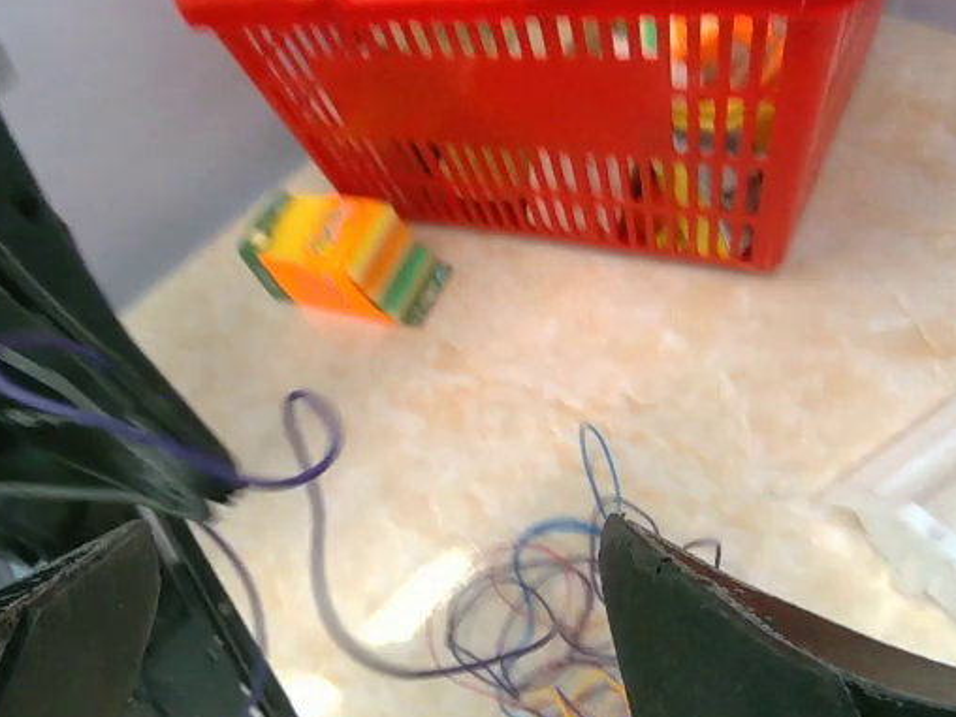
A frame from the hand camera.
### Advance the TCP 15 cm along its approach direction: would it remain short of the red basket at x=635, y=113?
Yes

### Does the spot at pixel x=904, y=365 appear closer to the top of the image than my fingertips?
Yes.

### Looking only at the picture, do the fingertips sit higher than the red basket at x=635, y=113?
No.

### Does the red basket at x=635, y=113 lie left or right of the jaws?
For alignment with the red basket at x=635, y=113, the direction of travel is right.

